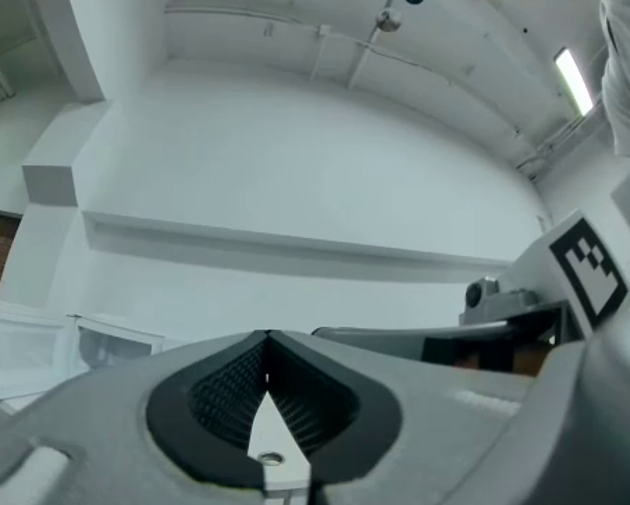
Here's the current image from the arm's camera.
Estimate the distance between the camera and pixel column 310, row 174. (in inches) Answer in JSON. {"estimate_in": 45.0}
between pixel column 424, row 249 and pixel column 454, row 301 which is further from camera
Answer in JSON. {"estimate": "pixel column 454, row 301"}
So how far away from us is pixel column 89, row 241 in this picture, in inches? Answer in JSON. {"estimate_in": 27.7}
camera distance: pixel column 156, row 242 less than pixel column 98, row 354? Answer in JSON. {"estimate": false}
Calculate the distance from pixel column 454, row 301 to pixel column 168, row 265. (in inches) Answer in JSON. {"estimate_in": 72.4}
